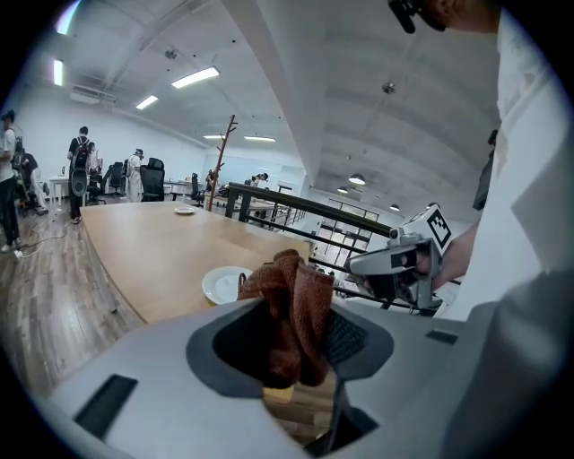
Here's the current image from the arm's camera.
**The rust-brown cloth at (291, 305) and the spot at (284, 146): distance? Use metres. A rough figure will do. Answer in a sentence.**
The direct distance between the rust-brown cloth at (291, 305) and the spot at (284, 146) works out to 5.21 metres.

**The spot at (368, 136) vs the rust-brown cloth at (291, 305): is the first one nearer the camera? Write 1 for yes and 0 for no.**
0

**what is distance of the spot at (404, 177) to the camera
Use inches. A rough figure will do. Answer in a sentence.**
Looking through the camera, the spot at (404, 177) is about 151 inches away.

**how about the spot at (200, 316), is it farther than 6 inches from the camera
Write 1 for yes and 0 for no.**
0

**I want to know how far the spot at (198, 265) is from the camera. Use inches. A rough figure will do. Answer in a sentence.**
Seen from the camera, the spot at (198, 265) lies at a depth of 13 inches.

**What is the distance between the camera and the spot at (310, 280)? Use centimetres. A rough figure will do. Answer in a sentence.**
In camera coordinates, the spot at (310, 280) has a depth of 9 centimetres.

